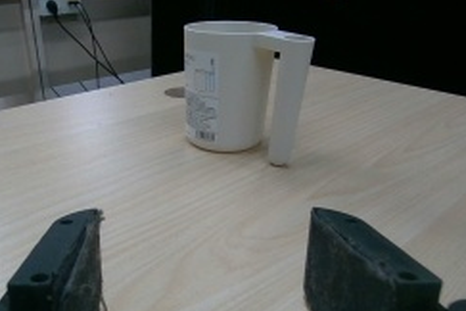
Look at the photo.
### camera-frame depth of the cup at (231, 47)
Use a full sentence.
The camera is separated from the cup at (231, 47) by 31.1 centimeters.

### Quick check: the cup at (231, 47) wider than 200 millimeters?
No.

